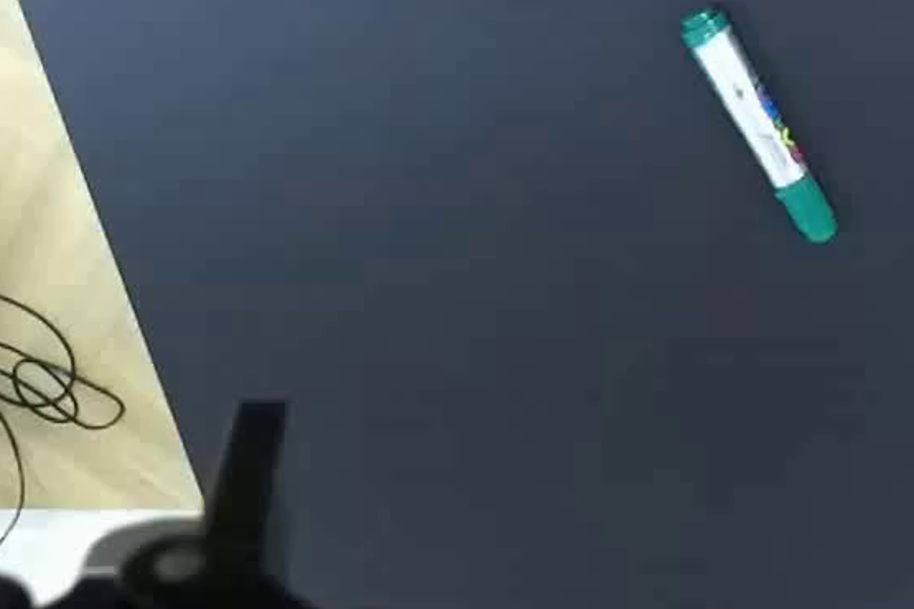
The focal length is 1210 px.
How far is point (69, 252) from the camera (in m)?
1.705
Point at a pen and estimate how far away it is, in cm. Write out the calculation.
Pixel: (708, 32)
Opposite edges: (697, 12), (822, 242)
Apparent size = sqrt((822 - 697)**2 + (242 - 12)**2) = 262 px
Real size ~ 12.1 cm
Depth = focal length * real size / apparent size = 1210 * 12.1 / 262 = 55.9 cm
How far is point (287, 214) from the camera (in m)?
0.636
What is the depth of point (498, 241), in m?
0.608
